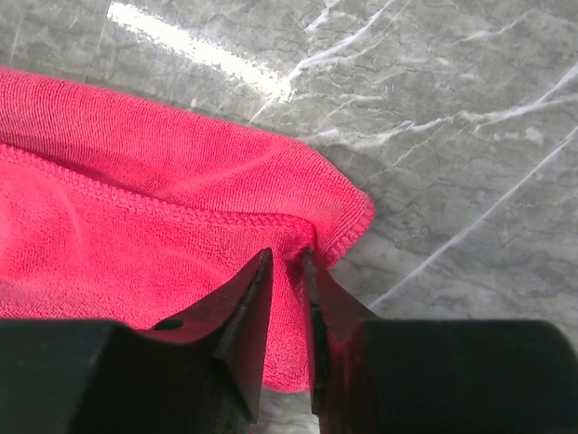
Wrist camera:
**Question:** Estimate the camera's range to point (254, 81). In centimetres, please.
**Answer:** 16.5 centimetres.

**Question:** What's the as-the-crow-flies distance from point (540, 400) to point (473, 136) (centimetres)?
**Answer:** 15.3 centimetres.

**Question:** I need the depth offset of point (71, 233) relative to point (540, 400), please. In centimetres, please.
**Answer:** 13.6 centimetres.

**Question:** Looking at this photo, what's the depth of point (473, 136) (centimetres)?
**Answer:** 15.9 centimetres.

**Question:** Work out how far point (428, 404) is from the camera's viewpoint. In centimetres, please.
**Answer:** 2.9 centimetres.

